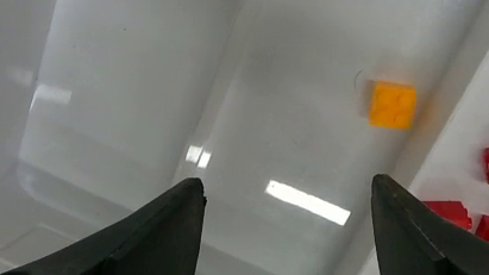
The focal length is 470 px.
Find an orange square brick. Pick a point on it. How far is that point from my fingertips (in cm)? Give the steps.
Where the fingertips would meet: at (286, 187), depth ≈ 14.9 cm
Orange square brick: at (394, 99), depth ≈ 18.2 cm
Forward = object depth − fingertip depth = 18.2 − 14.9 = 3.3 cm
Right of the fingertips ≈ 4.0 cm
Down from the fingertips ≈ -2.9 cm
Straight-line distance = √(forward² + right² + down²) = √(3.3² + 4.0² + (-2.9)²) = 5.9 cm
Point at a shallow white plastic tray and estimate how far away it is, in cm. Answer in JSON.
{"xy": [196, 2], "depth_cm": 18.7}
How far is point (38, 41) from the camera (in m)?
0.194
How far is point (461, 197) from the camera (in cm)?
20.1
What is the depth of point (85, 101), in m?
0.207
